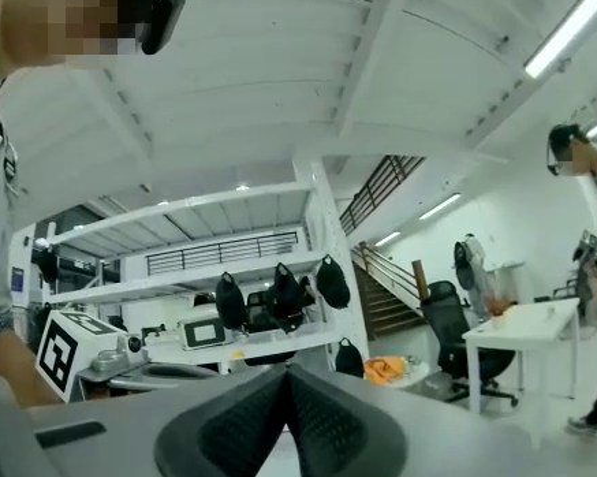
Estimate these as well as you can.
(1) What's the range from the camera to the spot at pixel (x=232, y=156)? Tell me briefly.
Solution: 6.0 ft.
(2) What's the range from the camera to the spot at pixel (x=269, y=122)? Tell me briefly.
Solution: 6.2 ft.
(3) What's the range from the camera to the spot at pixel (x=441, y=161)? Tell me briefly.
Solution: 10.1 ft.
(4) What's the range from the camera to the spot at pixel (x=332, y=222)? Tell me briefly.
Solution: 3.7 ft.
